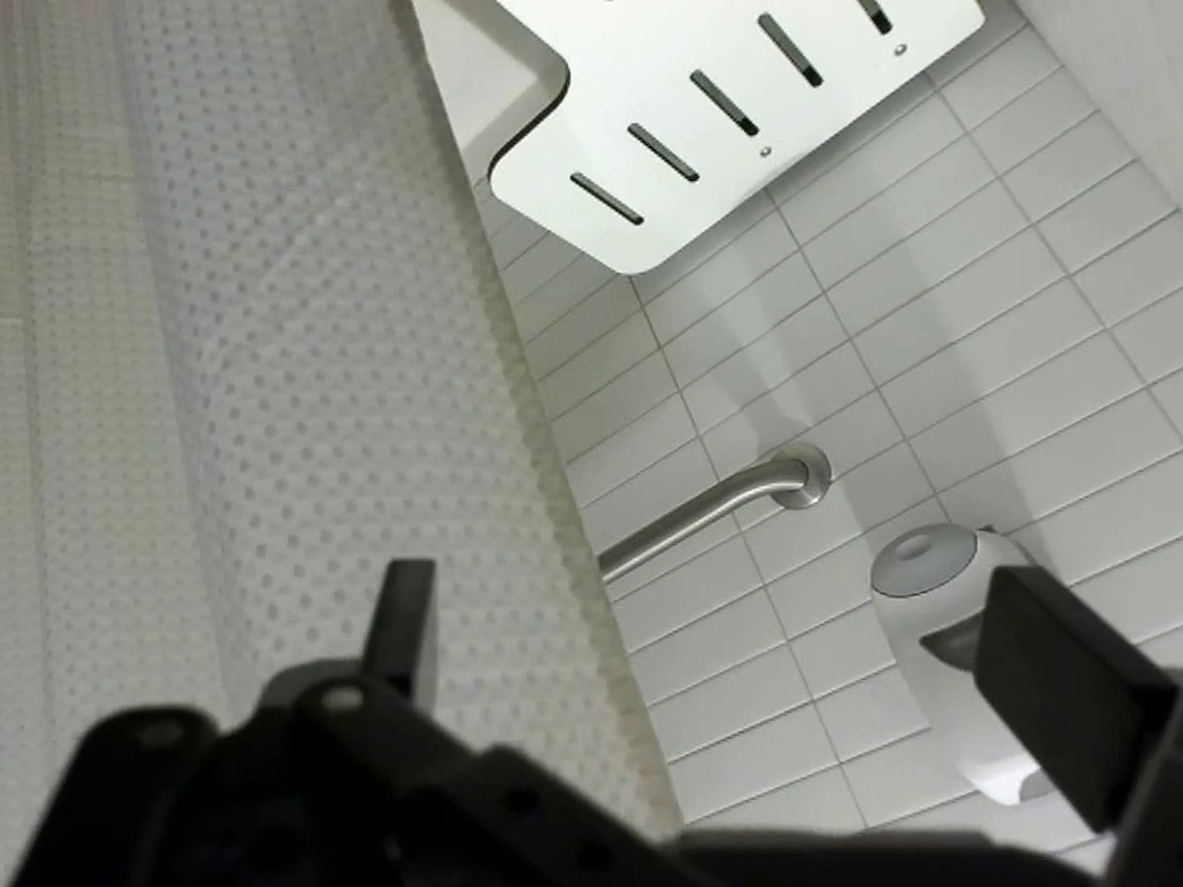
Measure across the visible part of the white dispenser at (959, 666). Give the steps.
Actual size ~ 25.3 cm
Endpoints: (948, 523), (969, 782)
Apparent size = sqrt((969 - 948)**2 + (782 - 523)**2) = 260 px
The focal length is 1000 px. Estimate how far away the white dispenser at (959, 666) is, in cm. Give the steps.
Distance = focal length * actual size / apparent size = 1000 * 25.3 / 260 = 97.3 cm
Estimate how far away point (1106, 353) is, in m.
1.056
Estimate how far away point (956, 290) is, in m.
1.169
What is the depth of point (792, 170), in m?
1.337
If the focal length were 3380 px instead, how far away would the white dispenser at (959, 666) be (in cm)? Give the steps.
Distance = focal length * actual size / apparent size = 3380 * 25.3 / 260 = 328.9 cm
